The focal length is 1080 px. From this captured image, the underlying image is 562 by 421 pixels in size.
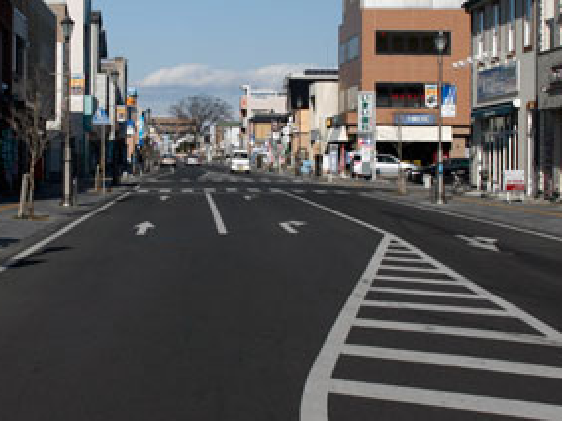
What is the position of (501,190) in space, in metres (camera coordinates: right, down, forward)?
(9.09, -0.85, 45.35)

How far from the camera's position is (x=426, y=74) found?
78.0 meters

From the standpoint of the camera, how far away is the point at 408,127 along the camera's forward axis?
7895 centimetres

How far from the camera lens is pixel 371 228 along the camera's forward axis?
24862 millimetres

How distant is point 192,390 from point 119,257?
32.6ft

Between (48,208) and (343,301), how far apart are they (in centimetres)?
2122

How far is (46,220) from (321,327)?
56.5 feet

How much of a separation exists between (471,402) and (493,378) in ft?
2.75

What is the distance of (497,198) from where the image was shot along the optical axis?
43.7 meters

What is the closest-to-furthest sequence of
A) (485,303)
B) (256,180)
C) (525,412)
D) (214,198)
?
(525,412), (485,303), (214,198), (256,180)

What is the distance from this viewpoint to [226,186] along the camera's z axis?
55.4 metres

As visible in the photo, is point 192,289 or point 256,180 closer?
point 192,289

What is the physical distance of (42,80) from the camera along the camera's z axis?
45.2 meters

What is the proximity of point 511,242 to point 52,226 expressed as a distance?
10.2 metres

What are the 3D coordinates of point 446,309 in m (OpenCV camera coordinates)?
(1.75, 1.05, 11.75)

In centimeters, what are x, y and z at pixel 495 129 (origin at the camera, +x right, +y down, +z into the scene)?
(962, -367, 4911)

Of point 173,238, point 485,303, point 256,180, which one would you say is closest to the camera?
point 485,303

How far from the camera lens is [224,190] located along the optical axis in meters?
49.0

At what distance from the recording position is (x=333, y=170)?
256 ft

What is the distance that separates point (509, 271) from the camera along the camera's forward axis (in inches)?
631

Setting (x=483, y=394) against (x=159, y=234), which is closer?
(x=483, y=394)

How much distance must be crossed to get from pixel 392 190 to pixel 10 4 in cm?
2037

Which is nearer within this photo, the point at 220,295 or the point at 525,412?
the point at 525,412
